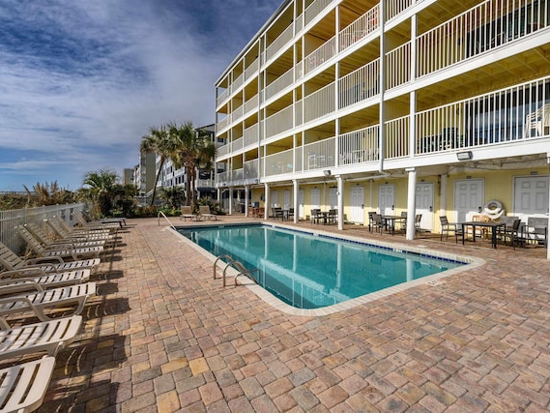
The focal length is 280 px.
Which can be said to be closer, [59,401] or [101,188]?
[59,401]

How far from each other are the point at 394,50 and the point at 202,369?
505 inches

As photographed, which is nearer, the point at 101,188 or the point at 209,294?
the point at 209,294

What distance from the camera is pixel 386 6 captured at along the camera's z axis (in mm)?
11466

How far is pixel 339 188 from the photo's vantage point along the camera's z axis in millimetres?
14183

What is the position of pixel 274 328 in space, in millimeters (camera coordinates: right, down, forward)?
(-8, 1611, 3688)

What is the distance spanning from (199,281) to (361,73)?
40.1 feet

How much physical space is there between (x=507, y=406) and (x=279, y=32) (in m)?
23.8

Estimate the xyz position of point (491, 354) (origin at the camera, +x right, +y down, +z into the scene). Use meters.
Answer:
(2.38, 1.62, 2.98)

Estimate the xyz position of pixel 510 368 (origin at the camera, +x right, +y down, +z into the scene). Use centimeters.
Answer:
(238, 164, 273)

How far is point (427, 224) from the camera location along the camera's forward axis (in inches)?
513

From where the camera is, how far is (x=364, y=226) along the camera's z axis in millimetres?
15878

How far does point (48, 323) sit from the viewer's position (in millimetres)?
3063

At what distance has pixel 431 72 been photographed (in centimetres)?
1013

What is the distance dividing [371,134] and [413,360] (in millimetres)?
12613

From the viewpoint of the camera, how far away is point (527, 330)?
137 inches

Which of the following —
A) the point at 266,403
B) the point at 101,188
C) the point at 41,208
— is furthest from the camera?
the point at 101,188

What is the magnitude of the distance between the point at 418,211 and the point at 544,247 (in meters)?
5.02

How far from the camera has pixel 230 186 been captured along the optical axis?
26.9m

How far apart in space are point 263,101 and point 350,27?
341 inches

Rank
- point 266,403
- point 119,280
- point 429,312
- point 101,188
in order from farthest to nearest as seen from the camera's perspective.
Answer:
point 101,188
point 119,280
point 429,312
point 266,403

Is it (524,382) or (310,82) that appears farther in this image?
(310,82)

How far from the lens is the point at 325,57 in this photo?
49.4 ft
